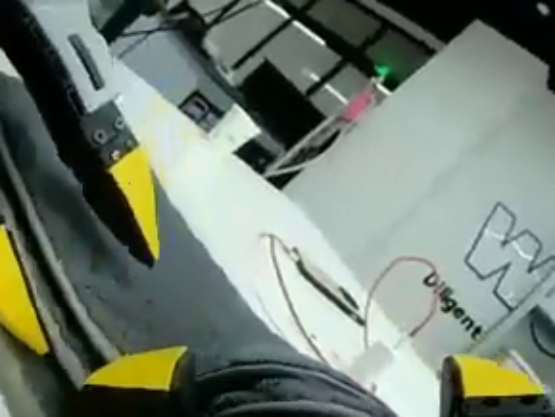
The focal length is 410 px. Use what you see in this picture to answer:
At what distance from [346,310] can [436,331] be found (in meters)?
2.028

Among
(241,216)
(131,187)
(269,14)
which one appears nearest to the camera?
(131,187)

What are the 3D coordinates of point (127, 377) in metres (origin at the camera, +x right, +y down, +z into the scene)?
(-0.037, 0.042, 0.089)

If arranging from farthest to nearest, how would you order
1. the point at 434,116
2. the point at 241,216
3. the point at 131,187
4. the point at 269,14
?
the point at 269,14 → the point at 434,116 → the point at 241,216 → the point at 131,187

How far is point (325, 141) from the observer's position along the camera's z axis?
2.806 m

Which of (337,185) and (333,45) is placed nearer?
(337,185)

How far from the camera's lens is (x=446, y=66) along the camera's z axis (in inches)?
102.67

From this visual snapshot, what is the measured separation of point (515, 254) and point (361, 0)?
10.064ft

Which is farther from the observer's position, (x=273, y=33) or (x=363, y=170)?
(x=273, y=33)

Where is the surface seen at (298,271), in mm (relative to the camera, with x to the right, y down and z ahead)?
(30, 92, 584)

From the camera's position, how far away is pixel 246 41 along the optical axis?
4472 millimetres

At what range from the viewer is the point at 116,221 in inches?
6.18

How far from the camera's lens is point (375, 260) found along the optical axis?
2650 millimetres

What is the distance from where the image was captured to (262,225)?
0.615 metres

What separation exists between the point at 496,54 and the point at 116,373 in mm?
3094

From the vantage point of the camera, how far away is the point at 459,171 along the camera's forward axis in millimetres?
2564

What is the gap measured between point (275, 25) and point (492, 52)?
8.737 feet

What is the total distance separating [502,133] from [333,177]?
1249 millimetres

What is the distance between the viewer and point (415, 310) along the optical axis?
8.018ft

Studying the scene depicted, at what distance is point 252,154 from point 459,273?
1.695 metres

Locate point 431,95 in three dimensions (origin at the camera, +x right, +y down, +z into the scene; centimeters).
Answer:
(106.3, -77.7, 259.9)

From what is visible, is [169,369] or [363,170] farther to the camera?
[363,170]

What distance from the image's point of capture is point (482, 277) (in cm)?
231.7
